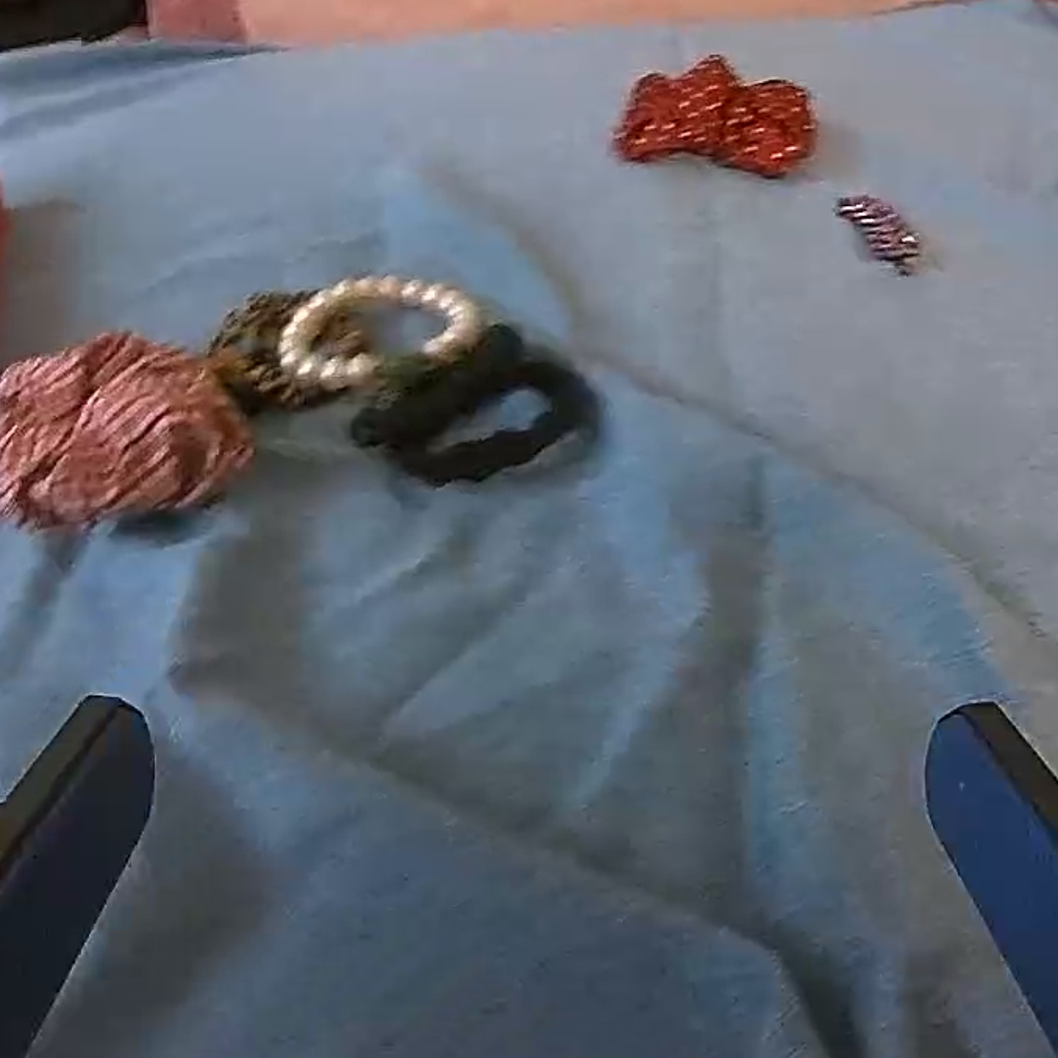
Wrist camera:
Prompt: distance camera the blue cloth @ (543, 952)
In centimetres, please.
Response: Approximately 15.7 cm.

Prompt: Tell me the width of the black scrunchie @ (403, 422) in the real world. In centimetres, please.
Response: 5.9 cm

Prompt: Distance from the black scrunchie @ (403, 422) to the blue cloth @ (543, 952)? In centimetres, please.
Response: They're about 16.1 cm apart.

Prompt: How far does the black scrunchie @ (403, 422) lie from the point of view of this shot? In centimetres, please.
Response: Looks like 27.9 cm.

